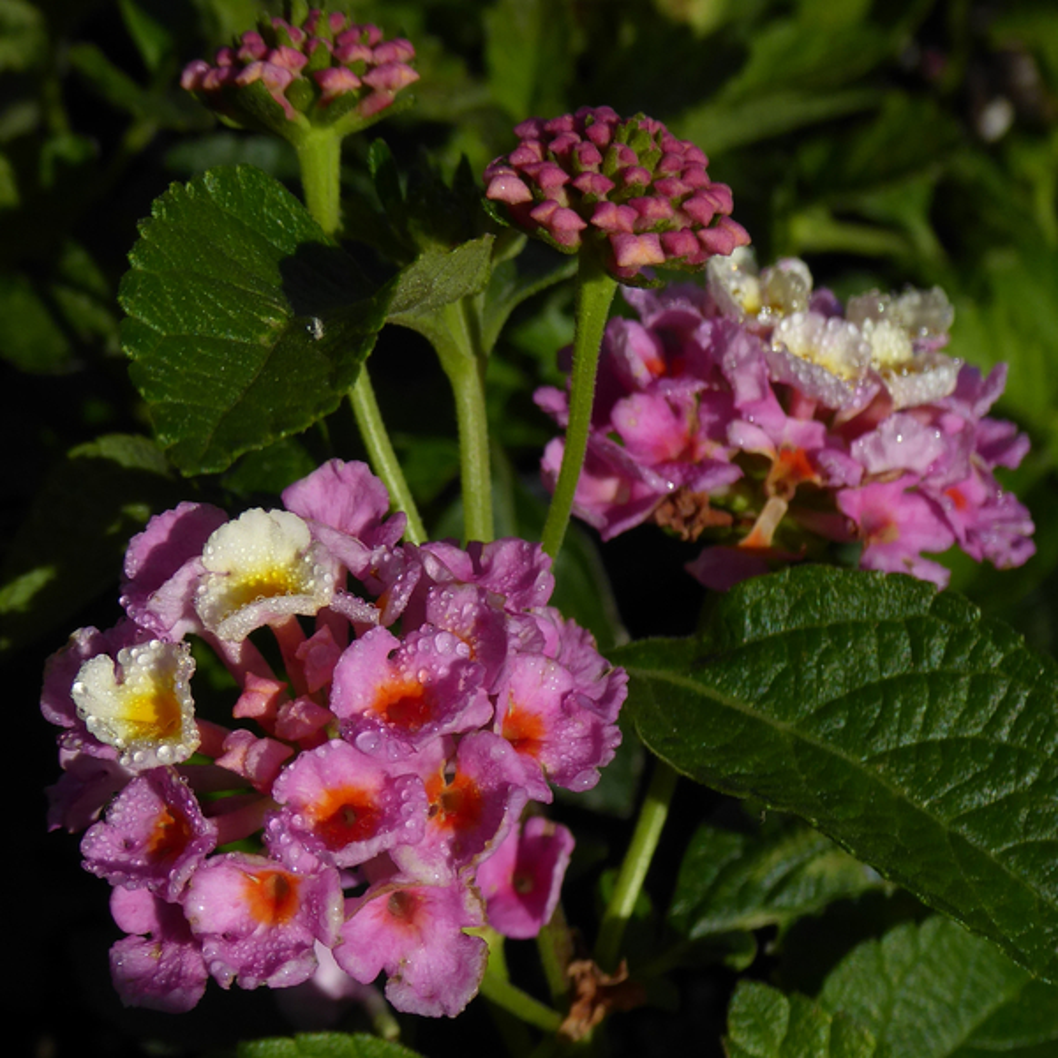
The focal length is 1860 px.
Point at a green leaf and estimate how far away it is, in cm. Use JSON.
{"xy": [240, 318], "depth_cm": 11.6}
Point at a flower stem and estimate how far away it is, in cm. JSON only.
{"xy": [362, 394], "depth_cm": 13.2}
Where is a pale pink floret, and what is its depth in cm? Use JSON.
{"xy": [408, 692], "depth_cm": 11.5}
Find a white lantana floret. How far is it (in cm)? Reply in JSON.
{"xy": [261, 573], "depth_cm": 12.0}
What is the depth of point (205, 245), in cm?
12.1
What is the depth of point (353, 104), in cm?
12.7
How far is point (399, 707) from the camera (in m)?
0.115
